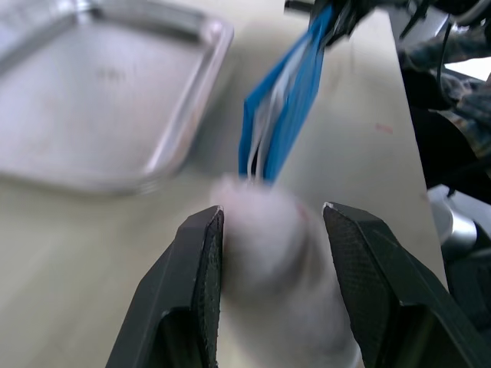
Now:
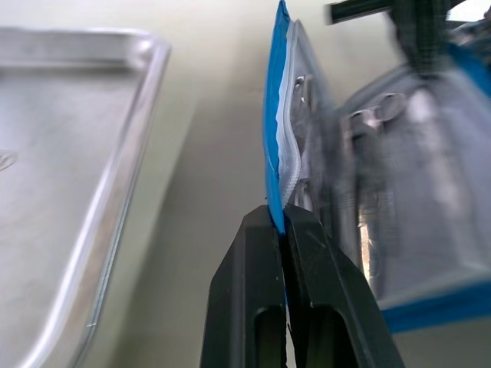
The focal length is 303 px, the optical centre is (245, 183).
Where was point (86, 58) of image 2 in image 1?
[169, 24]
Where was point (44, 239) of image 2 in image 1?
[145, 125]
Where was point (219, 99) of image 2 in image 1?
[262, 75]
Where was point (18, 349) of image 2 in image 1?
[137, 169]
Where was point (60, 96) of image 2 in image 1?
[149, 46]
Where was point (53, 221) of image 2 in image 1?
[150, 117]
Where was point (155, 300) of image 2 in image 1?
[211, 169]
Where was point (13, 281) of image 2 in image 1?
[128, 141]
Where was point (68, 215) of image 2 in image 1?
[160, 117]
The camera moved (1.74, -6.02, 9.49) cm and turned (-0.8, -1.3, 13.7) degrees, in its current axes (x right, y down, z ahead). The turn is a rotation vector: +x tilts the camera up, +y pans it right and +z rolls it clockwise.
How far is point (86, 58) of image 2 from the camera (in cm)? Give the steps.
Same point in image 1: (169, 24)
Lens distortion: small
Without the rotation = (169, 24) rotated by (0.8, 1.3, -13.7) degrees = (140, 41)
Parallax in x = 140 - 86 = 54 px
Pixels from centre = 140 - 245 = -105 px
Depth = (focal length * move right - pixels from centre * move ahead) / parallax = (303 * 1.74 - (-105) * 9.49) / 54 = (527.22 - (-996.45)) / 54 = 1523.67 / 54 = 28.2 cm
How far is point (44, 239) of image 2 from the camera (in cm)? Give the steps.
Same point in image 1: (145, 125)
Lens distortion: small
Without the rotation = (145, 125) rotated by (0.8, 1.3, -13.7) degrees = (141, 146)
Parallax in x = 141 - 44 = 97 px
Pixels from centre = 141 - 245 = -104 px
Depth = (focal length * move right - pixels from centre * move ahead) / parallax = (303 * 1.74 - (-104) * 9.49) / 97 = (527.22 - (-986.96)) / 97 = 1514.18 / 97 = 15.6 cm
